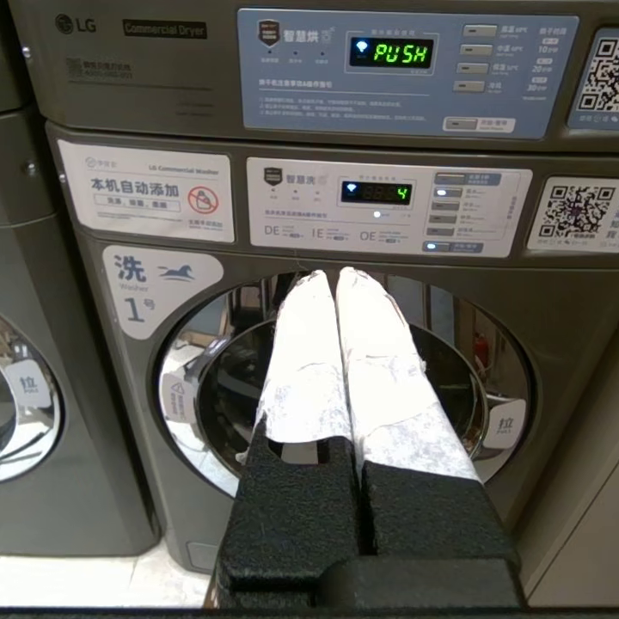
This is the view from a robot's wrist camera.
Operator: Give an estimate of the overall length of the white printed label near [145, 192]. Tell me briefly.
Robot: Around 0.18 m long.
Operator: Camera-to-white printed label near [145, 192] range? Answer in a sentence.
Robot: The depth is 0.60 m.
